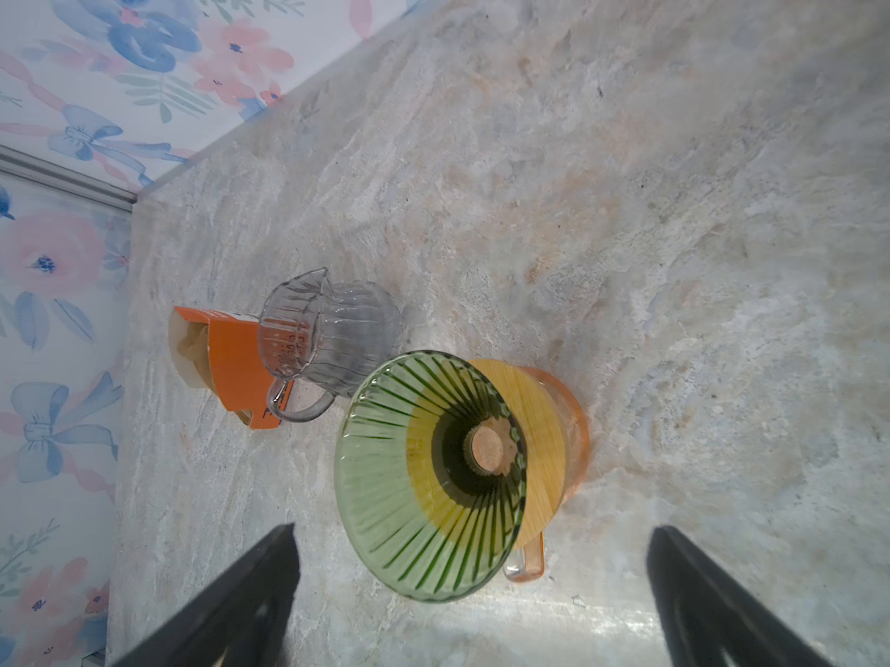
> I want a half-size crop that excludes the part of the orange box located at (211, 337). Which half do I discard, right or left?
A. left B. right
A.
> If the centre marker had to be moved to sit on the orange box located at (211, 337), should the marker go right or left?
A. right B. left
B.
